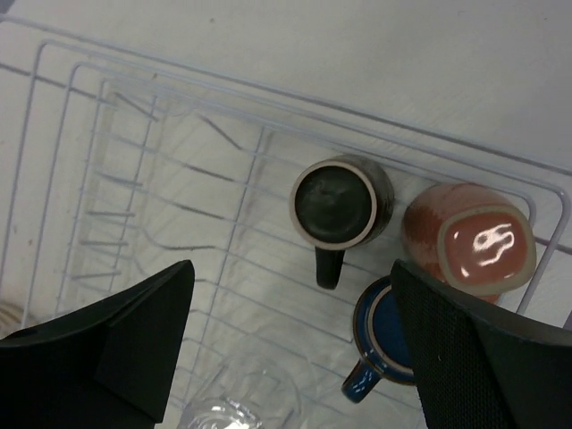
In this photo, of the salmon cup at x=470, y=239 and point x=152, y=37, the more distant one is point x=152, y=37.
In this photo, of point x=92, y=272 and the dark blue cup at x=385, y=344, the more distant one is point x=92, y=272.
In this photo, of the brown mug at x=340, y=204 and point x=138, y=102, the more distant one is point x=138, y=102.
In this photo, of point x=273, y=18 and point x=374, y=365, the more distant one is point x=273, y=18.
In this photo, of point x=312, y=204 and point x=547, y=203, the more distant one is point x=547, y=203.
Going straight from the dark blue cup at x=385, y=344 to the brown mug at x=340, y=204 covers 8 cm.
